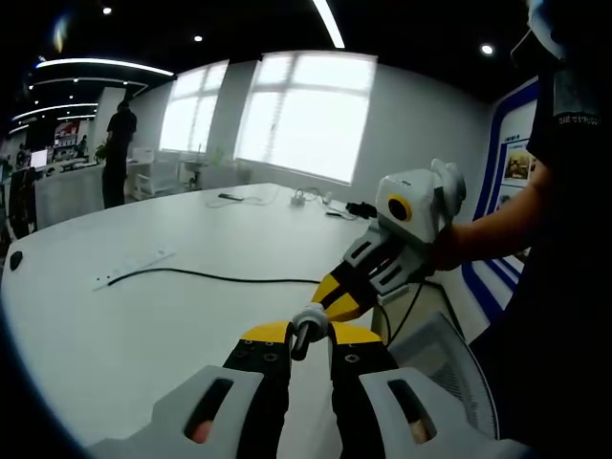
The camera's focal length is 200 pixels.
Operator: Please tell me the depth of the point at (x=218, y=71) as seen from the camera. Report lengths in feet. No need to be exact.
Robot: 9 ft.
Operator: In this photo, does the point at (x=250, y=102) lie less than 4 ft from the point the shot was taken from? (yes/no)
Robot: No.
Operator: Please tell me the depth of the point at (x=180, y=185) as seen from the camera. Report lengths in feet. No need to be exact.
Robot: 9 ft.
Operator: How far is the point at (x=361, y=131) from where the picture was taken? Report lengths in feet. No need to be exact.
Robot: 7 ft.
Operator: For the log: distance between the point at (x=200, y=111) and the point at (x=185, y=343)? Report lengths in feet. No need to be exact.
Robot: 13 ft.
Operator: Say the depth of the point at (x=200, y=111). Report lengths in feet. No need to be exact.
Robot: 10 ft.
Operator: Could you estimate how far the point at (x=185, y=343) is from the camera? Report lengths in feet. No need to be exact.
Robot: 1 ft.
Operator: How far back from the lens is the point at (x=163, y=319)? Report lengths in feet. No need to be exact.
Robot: 1 ft.
